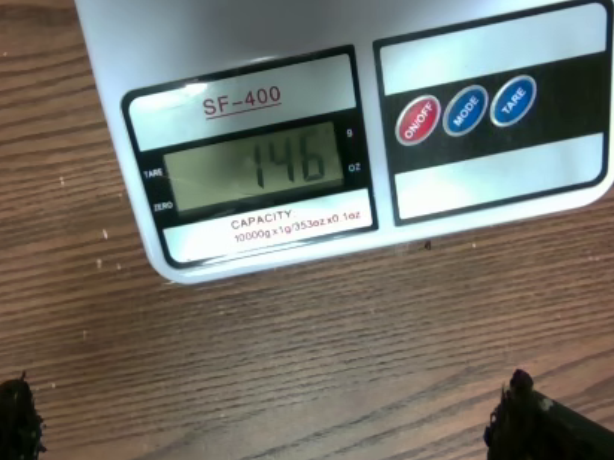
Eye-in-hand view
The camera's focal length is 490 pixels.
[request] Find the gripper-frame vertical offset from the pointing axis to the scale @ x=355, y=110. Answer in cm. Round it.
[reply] 4 up
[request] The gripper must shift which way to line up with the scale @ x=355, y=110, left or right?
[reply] right
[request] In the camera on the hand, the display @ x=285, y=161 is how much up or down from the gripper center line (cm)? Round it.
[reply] 3 up
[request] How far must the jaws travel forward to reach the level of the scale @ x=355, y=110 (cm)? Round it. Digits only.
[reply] 7
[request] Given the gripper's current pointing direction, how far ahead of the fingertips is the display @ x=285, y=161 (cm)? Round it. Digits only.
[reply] 7
